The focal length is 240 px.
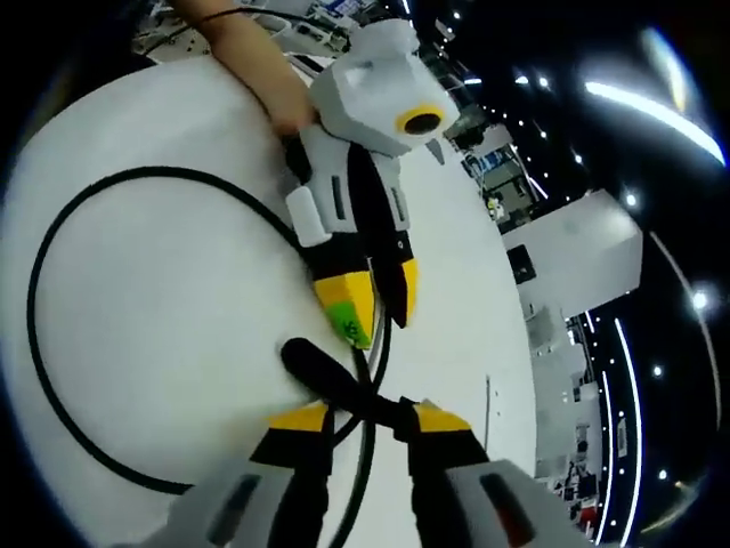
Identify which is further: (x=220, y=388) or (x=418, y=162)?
(x=418, y=162)

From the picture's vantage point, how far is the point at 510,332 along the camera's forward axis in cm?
55.4

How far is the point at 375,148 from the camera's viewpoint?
145mm

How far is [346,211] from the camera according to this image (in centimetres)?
12.5

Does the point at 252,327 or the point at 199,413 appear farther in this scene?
the point at 252,327

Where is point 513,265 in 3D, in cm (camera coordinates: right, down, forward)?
(169.1, -29.5, 240.8)

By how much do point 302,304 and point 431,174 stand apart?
0.492 meters

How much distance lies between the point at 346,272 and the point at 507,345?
1.664 ft

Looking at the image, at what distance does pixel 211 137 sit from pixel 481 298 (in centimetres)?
46.3

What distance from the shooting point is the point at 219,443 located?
76mm

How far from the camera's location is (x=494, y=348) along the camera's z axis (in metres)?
0.392

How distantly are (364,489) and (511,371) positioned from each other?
480mm

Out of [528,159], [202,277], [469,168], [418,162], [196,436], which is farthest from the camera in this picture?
[528,159]

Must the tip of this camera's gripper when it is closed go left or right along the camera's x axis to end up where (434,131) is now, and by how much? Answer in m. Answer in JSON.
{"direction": "right", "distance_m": 0.031}

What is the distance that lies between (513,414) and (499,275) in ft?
1.419

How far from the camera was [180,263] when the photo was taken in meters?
0.091

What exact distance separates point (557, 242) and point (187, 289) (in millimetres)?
3419

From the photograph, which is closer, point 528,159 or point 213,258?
point 213,258

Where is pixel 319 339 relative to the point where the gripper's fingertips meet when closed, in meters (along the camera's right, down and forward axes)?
(-0.040, -0.027, 0.011)

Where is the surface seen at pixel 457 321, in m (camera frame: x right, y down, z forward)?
(0.118, 0.040, 0.298)

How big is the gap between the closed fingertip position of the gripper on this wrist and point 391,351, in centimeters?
5.5

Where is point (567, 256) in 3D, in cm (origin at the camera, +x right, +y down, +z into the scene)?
(247.4, -42.9, 219.6)

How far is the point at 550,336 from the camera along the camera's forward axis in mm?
1891

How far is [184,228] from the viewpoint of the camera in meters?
0.095

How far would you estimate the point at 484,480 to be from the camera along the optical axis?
0.147 feet

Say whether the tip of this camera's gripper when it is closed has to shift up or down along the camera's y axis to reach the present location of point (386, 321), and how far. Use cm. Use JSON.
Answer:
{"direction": "up", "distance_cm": 3.2}

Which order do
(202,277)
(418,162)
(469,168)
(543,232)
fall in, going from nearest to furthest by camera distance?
1. (202,277)
2. (418,162)
3. (469,168)
4. (543,232)
